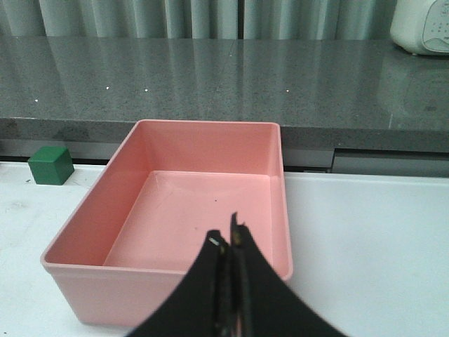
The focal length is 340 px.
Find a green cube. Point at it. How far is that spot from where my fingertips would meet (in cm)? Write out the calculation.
Where the fingertips would meet: at (231, 255), depth ≈ 11.7 cm
Green cube: at (50, 164), depth ≈ 58.3 cm
Forward = object depth - fingertip depth = 58.3 - 11.7 = 46.6 cm
Right of the fingertips ≈ -29.0 cm
Down from the fingertips ≈ -2.5 cm
Total distance = sqrt(forward^2 + right^2 + down^2) = sqrt(46.6^2 + (-29.0)^2 + (-2.5)^2) = 54.9 cm
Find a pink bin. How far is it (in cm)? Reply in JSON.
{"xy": [173, 182], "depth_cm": 59.7}
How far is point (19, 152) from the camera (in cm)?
67.2
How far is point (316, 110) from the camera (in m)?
0.632
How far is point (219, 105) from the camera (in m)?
0.661
